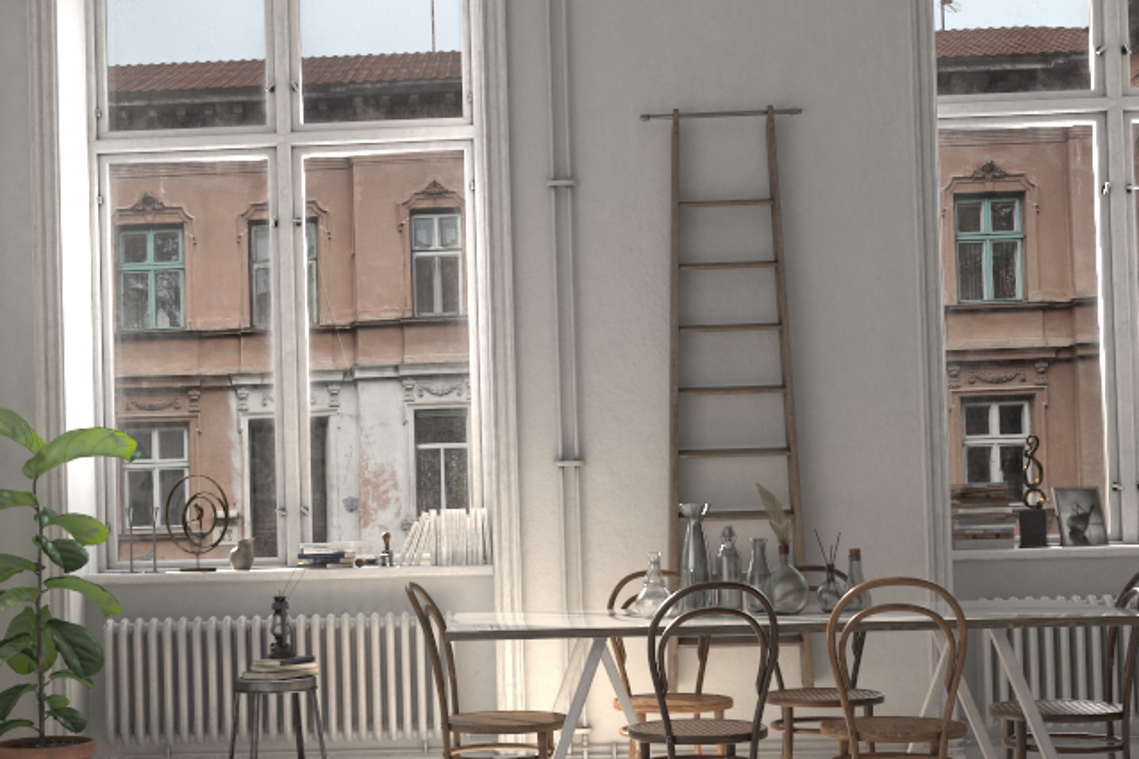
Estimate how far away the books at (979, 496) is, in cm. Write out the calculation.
Edges: (951, 495), (1008, 497)
Real size: about 24.5 cm
Apparent size = sqrt((1008 - 951)^2 + (497 - 495)^2) = 57 px
Focal length: about 1580 px
Distance from the camera = focal length * real size / apparent size = 1580 * 24.5 / 57 = 679.1 cm
